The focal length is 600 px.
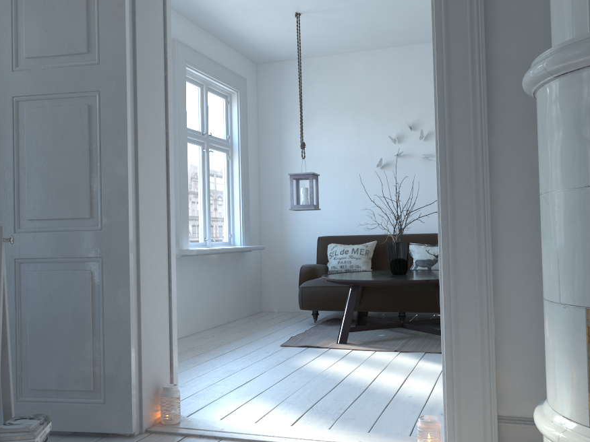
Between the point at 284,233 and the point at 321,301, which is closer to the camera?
the point at 321,301

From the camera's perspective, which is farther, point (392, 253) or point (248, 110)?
point (248, 110)

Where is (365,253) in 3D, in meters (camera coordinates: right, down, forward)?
(0.70, 0.32, 5.91)

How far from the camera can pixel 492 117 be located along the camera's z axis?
2.14 meters

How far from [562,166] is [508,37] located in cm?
71

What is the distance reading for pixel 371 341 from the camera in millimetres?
4665

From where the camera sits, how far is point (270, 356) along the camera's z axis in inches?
166

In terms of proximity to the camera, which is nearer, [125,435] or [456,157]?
[456,157]

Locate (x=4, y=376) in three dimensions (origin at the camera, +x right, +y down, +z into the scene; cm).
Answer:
(-101, 54, 210)

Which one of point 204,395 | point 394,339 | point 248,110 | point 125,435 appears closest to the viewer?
point 125,435

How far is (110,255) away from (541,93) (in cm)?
180

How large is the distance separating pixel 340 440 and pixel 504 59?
5.22 ft

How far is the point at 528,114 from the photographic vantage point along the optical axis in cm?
210

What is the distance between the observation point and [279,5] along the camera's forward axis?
5.11 metres

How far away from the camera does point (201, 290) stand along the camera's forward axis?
5.46 metres

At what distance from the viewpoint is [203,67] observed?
18.1 ft

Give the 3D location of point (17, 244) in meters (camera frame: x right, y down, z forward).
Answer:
(-1.22, 0.11, 2.65)

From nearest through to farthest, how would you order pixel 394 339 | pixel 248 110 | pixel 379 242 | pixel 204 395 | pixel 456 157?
pixel 456 157 → pixel 204 395 → pixel 394 339 → pixel 379 242 → pixel 248 110

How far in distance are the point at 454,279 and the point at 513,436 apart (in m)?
0.58

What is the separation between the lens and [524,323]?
6.87ft

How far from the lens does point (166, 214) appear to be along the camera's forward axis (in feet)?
9.39

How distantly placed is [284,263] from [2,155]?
4227mm

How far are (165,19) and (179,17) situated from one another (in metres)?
2.51
